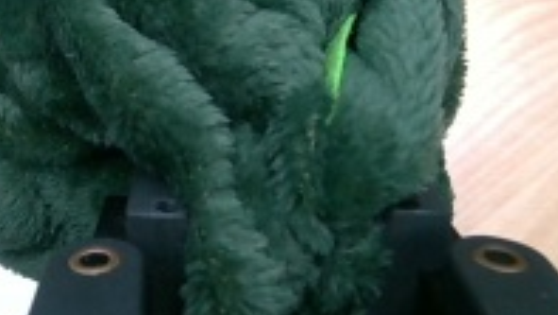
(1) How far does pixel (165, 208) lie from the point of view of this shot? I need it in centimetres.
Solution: 7.9 cm
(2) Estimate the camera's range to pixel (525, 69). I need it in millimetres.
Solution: 363 mm
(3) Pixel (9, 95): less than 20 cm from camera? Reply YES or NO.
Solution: YES
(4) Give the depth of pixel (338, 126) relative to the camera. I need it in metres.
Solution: 0.080 m
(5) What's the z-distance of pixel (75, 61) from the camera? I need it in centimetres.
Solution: 8.0 cm
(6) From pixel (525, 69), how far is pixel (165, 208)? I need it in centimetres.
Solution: 32.7 cm
